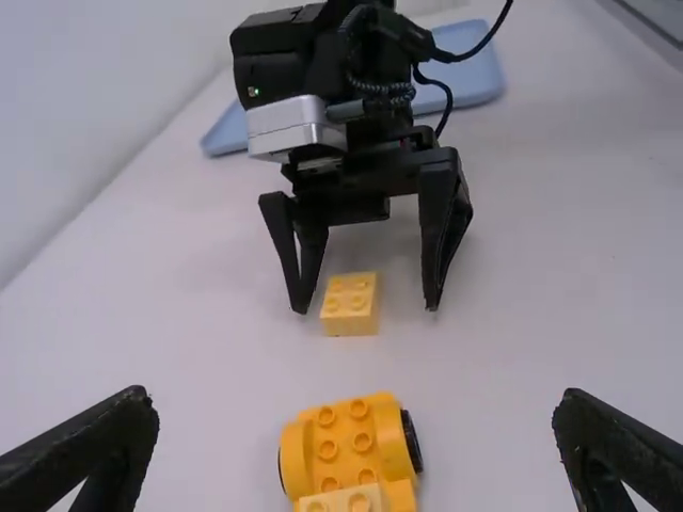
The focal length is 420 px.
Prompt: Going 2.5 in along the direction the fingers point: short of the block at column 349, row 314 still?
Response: Yes.

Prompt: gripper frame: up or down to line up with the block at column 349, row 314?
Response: Down.

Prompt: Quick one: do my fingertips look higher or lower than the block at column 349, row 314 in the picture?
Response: Lower.

